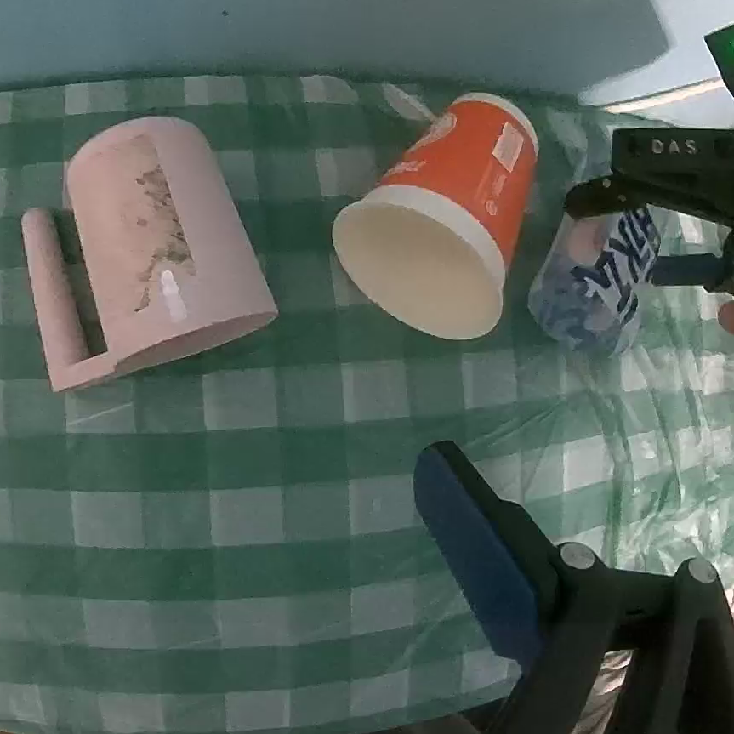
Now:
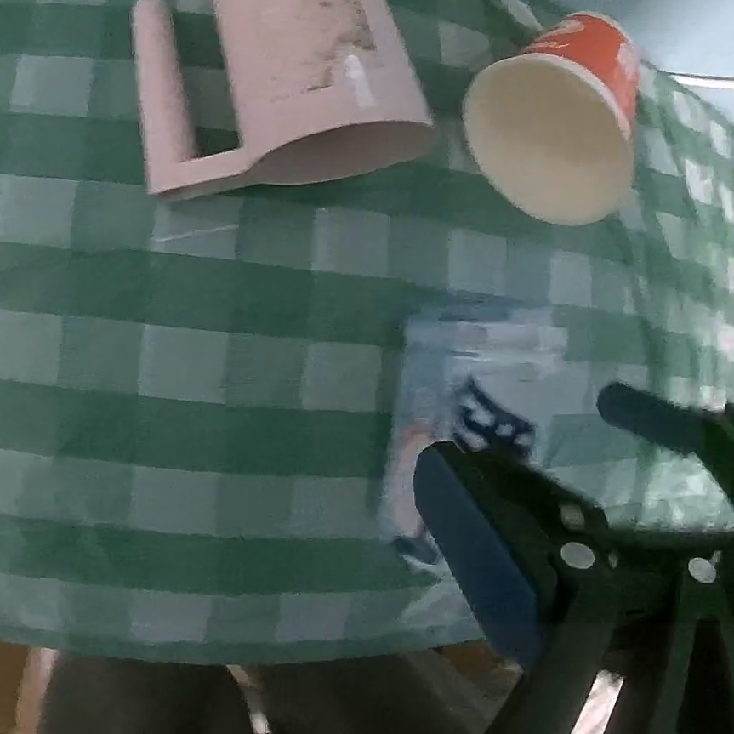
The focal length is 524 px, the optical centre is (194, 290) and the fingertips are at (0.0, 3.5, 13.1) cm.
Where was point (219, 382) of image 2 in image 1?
[138, 531]
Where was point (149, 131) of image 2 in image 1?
[44, 338]
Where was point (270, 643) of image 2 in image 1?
[226, 731]
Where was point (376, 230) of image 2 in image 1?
[263, 385]
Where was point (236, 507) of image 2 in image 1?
[169, 626]
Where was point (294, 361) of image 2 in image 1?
[201, 509]
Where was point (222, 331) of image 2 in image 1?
[134, 491]
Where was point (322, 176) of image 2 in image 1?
[192, 352]
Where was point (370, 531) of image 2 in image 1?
[295, 638]
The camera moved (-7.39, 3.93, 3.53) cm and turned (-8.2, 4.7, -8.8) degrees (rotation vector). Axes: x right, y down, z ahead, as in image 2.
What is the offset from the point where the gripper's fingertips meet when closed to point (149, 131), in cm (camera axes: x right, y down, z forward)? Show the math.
Match in image 1: (44, 338)
Lens distortion: small
With the camera's turn undone = (44, 338) rotated by (8.2, -4.7, 8.8) degrees = (-4, 236)
Shift in x = -4 - 149 = -153 px
Pixels from centre = -4 - 194 = -198 px
Depth = (focal length × move right - pixels from centre × move ahead) / shift = (524 × (-7.39) - (-198) × 3.53) / (-153) = (-3872.36 - (-698.94)) / (-153) = -3173.42 / (-153) = 20.7 cm
Right of the camera ≈ -1.9 cm
Down from the camera ≈ -6.5 cm
From the fingertips = (right, down, depth) - fingertips = (-1.9, -6.5, 20.7) - (0.0, 3.5, 13.1) = (-1.9, -10.0, 7.6) cm
Between the fingers? no
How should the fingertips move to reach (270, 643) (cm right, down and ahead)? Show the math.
Match in image 1: (226, 731)
Lens distortion: too large to triangulate
Estimated depth ≈ 20.9 cm
Right of the camera ≈ 3.7 cm
Down from the camera ≈ 17.0 cm
From the fingertips = (right, down, depth) - fingertips = (3.7, 17.0, 20.9) - (0.0, 3.5, 13.1) = (3.7, 13.5, 7.8) cm
Between the fingers? no
